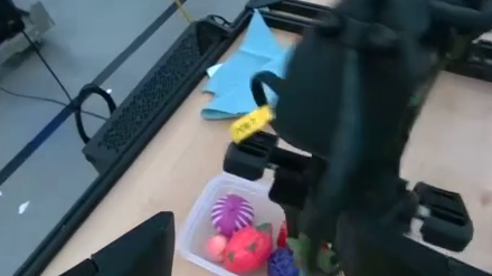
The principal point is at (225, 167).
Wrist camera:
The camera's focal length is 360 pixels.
Question: camera frame is x right, y down, z forward. where is the purple-and-white striped ball, in centimeters?
Answer: 1.1, 5.8, 44.8

